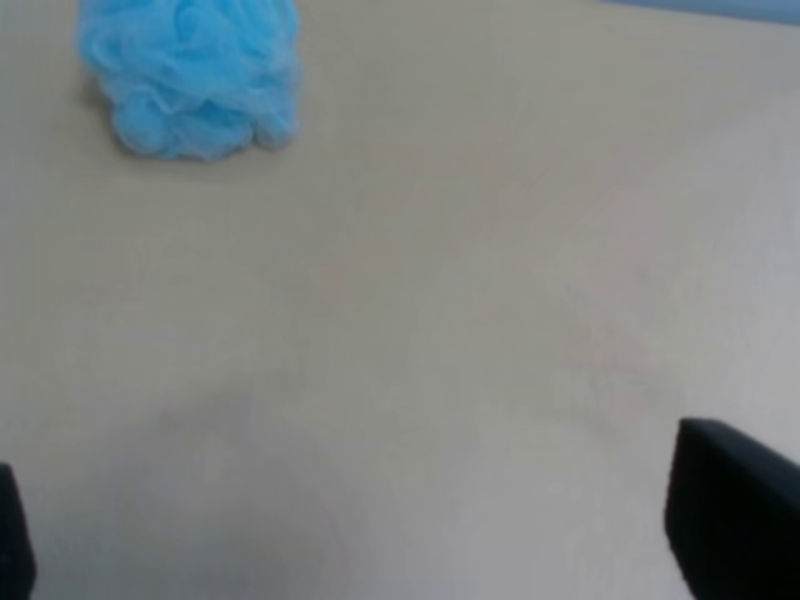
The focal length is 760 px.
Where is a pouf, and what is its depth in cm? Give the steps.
Location: (189, 74)
Edge pixels: (96, 80), (296, 80)
Apparent size = 296 − 96 = 200 px
Physical size ≈ 12.4 cm
Depth = focal length × physical size ÷ apparent size = 760 × 12.4 ÷ 200 = 47.1 cm
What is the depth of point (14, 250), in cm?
46.8
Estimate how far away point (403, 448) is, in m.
0.392
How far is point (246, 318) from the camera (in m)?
0.439
